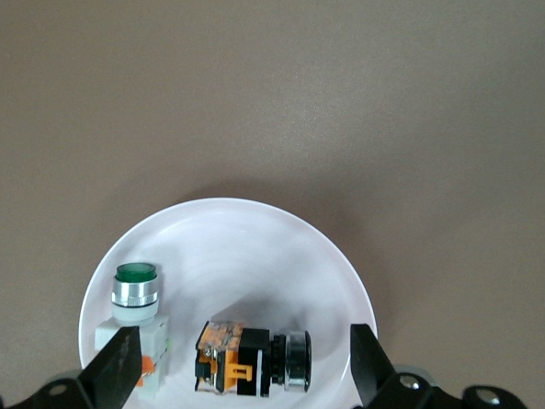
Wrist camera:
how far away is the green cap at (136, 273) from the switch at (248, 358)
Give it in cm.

8.3 centimeters.

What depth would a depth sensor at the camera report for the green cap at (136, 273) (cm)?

21.1 centimeters.

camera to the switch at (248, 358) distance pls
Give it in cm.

20.2 centimeters.

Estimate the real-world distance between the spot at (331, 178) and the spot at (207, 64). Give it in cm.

10.6 centimeters.

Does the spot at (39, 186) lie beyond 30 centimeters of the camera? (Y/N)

N.

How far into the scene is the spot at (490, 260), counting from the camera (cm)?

22.5 centimeters.

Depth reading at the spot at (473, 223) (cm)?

22.4 centimeters.

